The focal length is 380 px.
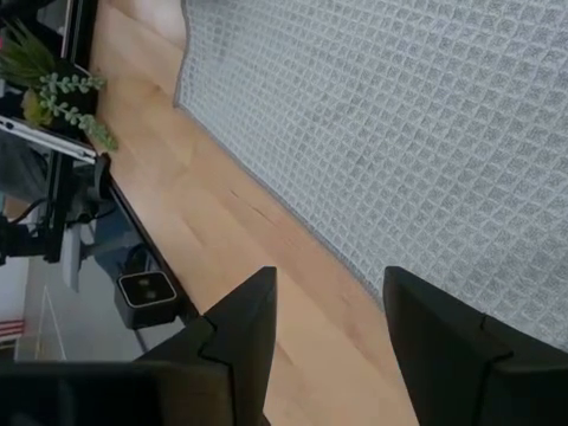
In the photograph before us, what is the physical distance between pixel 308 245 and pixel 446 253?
3.59 inches

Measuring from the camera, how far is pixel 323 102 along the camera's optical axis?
0.766ft

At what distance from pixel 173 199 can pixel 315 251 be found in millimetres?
200

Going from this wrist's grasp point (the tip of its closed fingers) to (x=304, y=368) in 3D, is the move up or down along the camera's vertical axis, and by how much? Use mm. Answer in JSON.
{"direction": "down", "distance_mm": 80}

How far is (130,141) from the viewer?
47.2 centimetres

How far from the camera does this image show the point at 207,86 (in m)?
0.338

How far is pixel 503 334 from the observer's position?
0.217 feet

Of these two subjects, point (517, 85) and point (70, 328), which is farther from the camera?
point (70, 328)

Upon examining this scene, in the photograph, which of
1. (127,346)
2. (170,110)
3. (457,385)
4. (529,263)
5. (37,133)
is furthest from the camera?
(127,346)

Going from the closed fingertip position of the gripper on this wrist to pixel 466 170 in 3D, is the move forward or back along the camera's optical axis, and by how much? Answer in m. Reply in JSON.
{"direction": "forward", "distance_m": 0.059}

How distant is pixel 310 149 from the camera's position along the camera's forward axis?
0.790 ft

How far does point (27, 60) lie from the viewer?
0.505 metres

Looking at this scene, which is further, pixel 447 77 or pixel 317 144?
pixel 317 144

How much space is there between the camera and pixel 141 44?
17.73 inches

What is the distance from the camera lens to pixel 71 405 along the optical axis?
0.122 ft

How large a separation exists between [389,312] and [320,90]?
0.170m

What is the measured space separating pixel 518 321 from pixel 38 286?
18.627 feet

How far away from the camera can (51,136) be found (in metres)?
0.572

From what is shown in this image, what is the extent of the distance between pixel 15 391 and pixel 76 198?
0.761 m

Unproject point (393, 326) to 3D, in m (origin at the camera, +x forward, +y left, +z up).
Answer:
(0.098, -0.028, -0.029)

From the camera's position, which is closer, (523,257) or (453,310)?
(453,310)

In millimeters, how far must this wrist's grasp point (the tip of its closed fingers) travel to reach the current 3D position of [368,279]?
105

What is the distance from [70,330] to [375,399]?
169.09 inches

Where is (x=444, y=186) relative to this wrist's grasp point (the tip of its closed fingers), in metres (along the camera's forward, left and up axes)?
(0.067, -0.059, 0.032)

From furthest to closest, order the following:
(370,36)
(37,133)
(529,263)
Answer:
(37,133) → (370,36) → (529,263)

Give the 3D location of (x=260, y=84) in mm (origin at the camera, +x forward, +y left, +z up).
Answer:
(280, 16, 93)

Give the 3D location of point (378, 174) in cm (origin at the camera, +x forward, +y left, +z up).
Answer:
(20.3, -5.0, 2.0)
